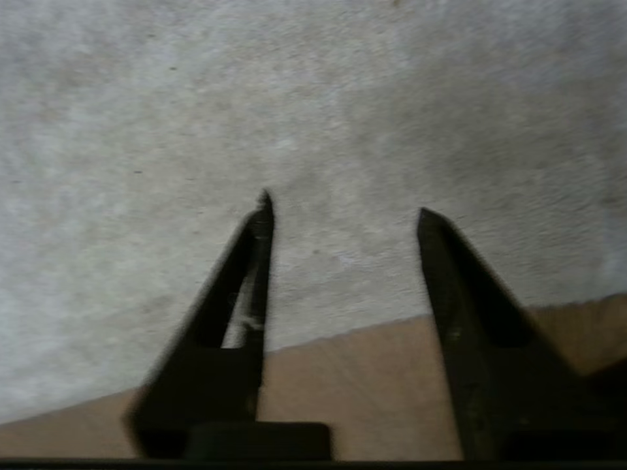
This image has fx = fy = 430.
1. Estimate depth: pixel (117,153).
Approx. 0.325 m.
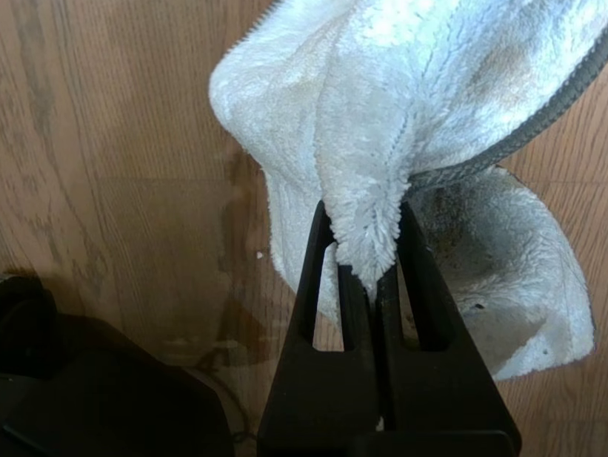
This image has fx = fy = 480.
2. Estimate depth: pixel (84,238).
Approx. 0.499 m.
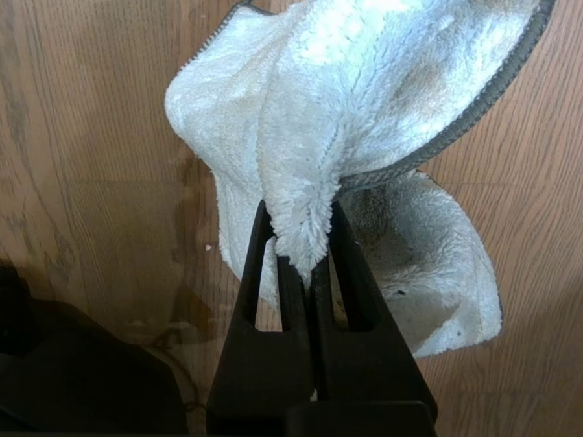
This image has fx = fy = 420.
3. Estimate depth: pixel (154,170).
Approx. 0.449 m.
